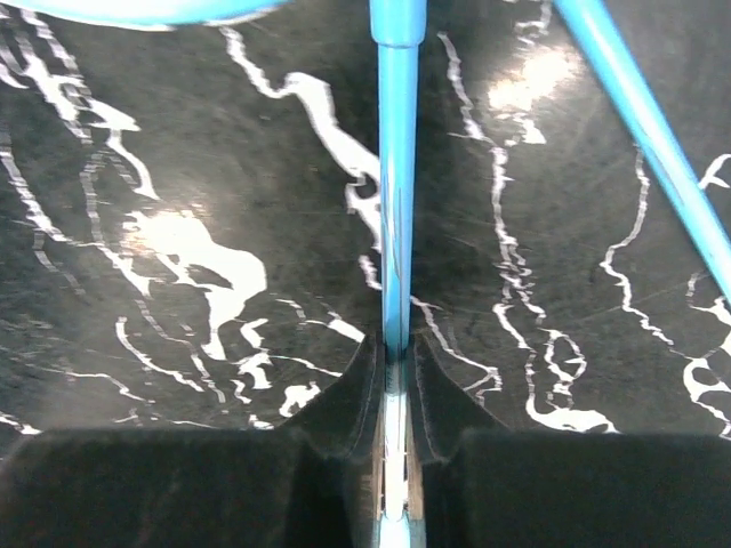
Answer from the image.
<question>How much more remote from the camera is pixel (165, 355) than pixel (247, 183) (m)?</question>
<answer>0.045 m</answer>
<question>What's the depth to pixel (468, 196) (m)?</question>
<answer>0.125 m</answer>
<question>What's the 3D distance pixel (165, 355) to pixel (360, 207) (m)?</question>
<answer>0.091 m</answer>
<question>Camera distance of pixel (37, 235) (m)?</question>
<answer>0.144 m</answer>
